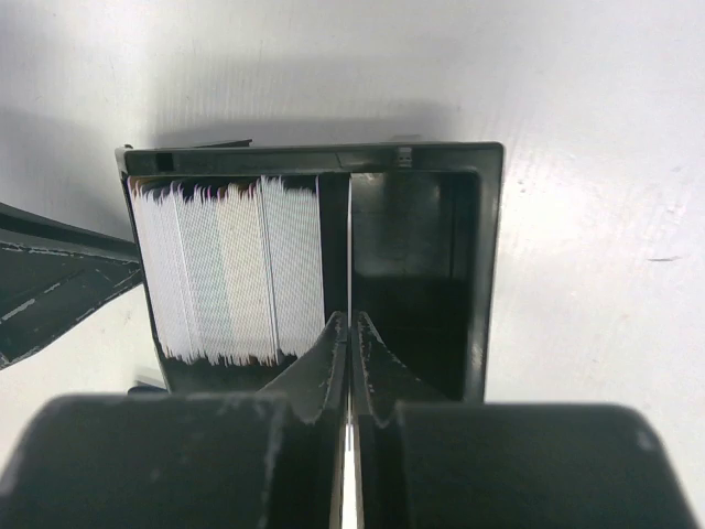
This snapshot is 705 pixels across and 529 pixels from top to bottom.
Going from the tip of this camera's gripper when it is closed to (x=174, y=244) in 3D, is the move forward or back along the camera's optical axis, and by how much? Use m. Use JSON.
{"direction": "forward", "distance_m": 0.030}

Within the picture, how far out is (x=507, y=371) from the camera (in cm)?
25.2

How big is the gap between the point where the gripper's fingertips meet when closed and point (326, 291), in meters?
0.033

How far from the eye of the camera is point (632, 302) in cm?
22.7

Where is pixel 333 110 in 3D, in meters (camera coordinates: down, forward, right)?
(-0.078, 0.219, -0.012)

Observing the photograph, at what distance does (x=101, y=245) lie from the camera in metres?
0.231

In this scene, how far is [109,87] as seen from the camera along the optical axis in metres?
0.237

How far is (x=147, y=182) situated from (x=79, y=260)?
0.087 meters

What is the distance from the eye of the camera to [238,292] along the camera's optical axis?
0.185 m

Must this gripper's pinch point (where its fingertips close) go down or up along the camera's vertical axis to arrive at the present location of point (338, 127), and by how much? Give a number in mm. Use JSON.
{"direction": "up", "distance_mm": 88}

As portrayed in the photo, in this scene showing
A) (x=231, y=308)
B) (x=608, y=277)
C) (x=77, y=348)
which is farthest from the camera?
(x=77, y=348)

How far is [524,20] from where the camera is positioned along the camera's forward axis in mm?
195

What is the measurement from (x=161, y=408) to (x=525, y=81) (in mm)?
217

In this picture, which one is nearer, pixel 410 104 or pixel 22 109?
pixel 410 104

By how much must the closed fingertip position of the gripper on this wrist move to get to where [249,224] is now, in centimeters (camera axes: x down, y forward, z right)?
(-3.4, 2.1, -4.1)

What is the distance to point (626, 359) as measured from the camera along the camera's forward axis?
0.777 ft

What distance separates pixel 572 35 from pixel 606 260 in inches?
4.33

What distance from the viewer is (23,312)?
0.675 feet

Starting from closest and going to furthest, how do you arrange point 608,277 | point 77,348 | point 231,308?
point 231,308 → point 608,277 → point 77,348

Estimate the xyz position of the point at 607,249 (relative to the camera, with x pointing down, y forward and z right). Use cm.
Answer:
(-0.8, 22.0, 12.9)

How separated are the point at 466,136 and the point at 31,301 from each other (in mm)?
229

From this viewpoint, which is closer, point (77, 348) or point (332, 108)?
point (332, 108)

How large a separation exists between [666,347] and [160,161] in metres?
0.266

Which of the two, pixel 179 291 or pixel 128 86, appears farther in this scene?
pixel 128 86

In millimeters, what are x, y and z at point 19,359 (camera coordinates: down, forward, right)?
(48, 209, -167)

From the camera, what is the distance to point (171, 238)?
0.587 ft

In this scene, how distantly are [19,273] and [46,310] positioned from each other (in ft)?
0.075
